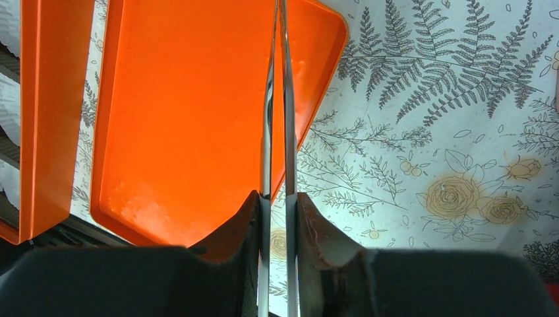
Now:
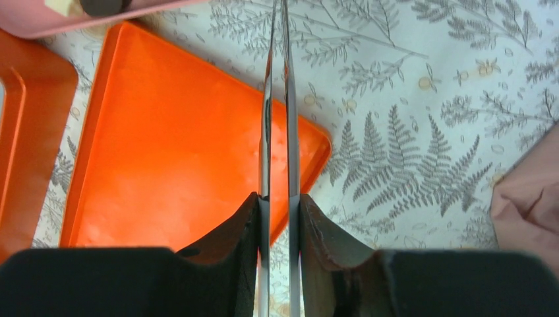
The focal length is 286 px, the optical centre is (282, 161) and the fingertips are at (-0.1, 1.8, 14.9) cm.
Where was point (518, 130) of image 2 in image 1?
out of view
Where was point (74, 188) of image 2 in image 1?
[100, 126]
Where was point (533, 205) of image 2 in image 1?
out of view
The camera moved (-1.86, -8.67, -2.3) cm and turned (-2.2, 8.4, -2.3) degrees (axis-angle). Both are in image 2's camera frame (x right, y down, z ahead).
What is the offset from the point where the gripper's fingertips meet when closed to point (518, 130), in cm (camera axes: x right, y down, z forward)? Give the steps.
Match in image 1: out of view, so can't triangulate
Depth ≈ 22.1 cm
Right of the camera ≈ 18.5 cm
Down from the camera ≈ -2.5 cm
From the fingertips = (right, down, depth) - fingertips = (18.5, -2.5, 22.1) - (-0.1, 1.8, 14.9) = (18.6, -4.3, 7.2) cm
Between the fingers? no
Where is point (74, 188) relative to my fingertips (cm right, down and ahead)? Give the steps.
Match in image 1: (100, 126)
Lens distortion: small
Without the rotation = (100, 126) rotated by (2.2, -8.4, 2.3) degrees = (35, 101)
Parallax in y = 101 - 188 = -87 px
Pixels from centre = 101 - 161 = -60 px
Depth = (focal length * move down - pixels from centre * move ahead) / parallax = (286 * (-8.67) - (-60) * (-2.3)) / (-87) = (-2479.62 - 138) / (-87) = -2617.62 / (-87) = 30.1 cm
Right of the camera ≈ -22.2 cm
Down from the camera ≈ 2.8 cm
From the fingertips = (right, down, depth) - fingertips = (-22.2, 2.8, 30.1) - (-0.1, 1.8, 14.9) = (-22.1, 1.0, 15.2) cm
Between the fingers? no
